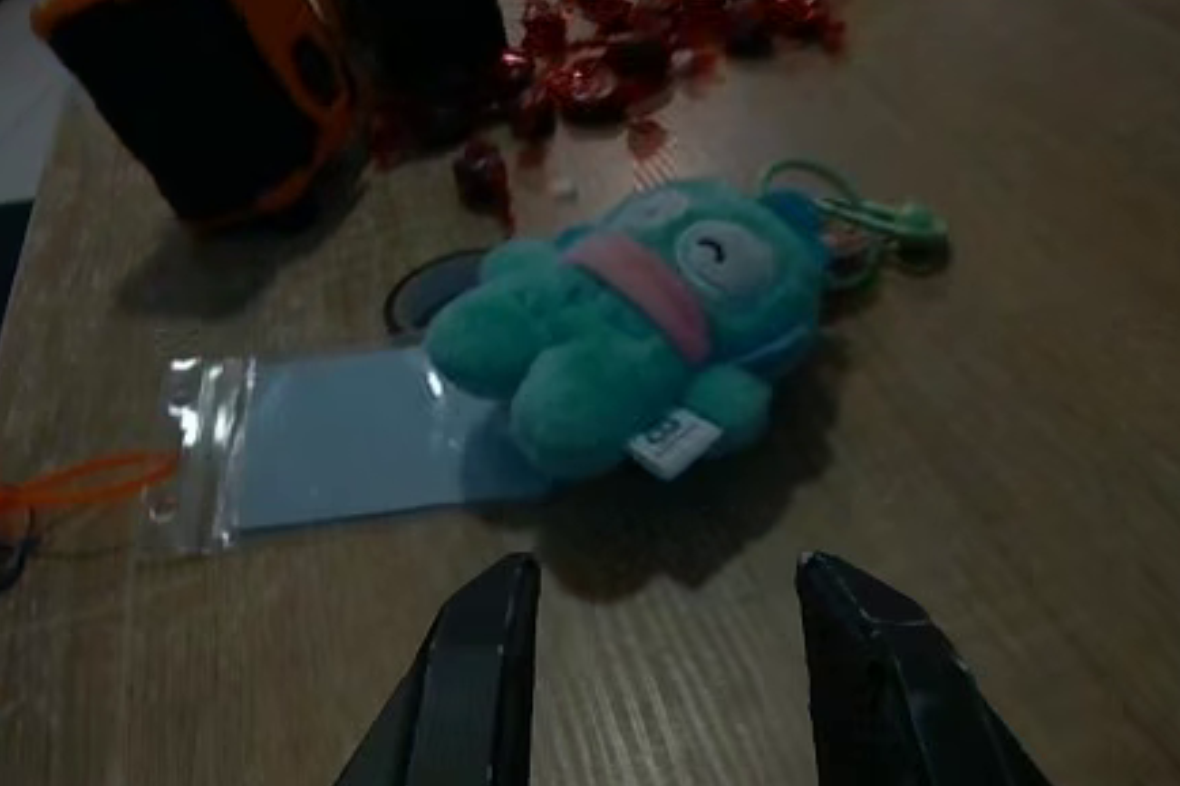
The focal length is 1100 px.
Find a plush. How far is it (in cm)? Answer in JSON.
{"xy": [678, 303], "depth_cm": 25.2}
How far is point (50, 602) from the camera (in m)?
0.272
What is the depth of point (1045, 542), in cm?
23.4
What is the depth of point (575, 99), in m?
0.405
